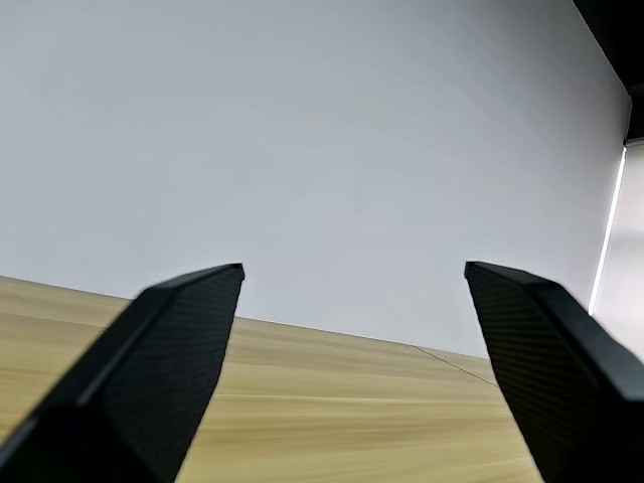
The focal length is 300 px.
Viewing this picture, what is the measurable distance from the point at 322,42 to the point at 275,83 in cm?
15.7

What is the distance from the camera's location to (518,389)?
0.071m

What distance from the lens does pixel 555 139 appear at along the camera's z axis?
3.719 ft

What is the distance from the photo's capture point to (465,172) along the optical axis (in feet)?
3.123

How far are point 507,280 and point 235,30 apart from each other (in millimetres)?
736

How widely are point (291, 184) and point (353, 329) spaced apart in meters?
0.428

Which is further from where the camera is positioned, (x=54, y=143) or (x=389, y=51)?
(x=389, y=51)

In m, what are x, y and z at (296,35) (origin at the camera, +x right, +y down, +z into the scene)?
(-0.066, -0.484, 0.661)

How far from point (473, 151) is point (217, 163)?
30.26 inches

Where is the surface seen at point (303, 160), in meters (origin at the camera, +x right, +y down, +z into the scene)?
(-0.054, -0.230, 0.711)

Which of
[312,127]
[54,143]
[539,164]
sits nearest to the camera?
[54,143]

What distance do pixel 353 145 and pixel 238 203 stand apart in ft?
1.057

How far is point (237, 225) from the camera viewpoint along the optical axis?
668 millimetres

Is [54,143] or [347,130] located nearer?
[54,143]

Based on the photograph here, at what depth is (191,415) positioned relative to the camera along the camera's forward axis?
75 millimetres

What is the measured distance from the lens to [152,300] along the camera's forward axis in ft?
0.214

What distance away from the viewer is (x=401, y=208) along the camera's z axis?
33.93 inches

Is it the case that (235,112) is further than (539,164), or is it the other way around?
(539,164)

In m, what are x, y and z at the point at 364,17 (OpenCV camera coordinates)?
(0.092, -0.583, 0.737)

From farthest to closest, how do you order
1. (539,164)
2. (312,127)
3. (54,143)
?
(539,164) > (312,127) > (54,143)

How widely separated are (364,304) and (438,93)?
0.634 metres

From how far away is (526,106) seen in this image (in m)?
1.041

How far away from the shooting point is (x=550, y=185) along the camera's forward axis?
1151 millimetres
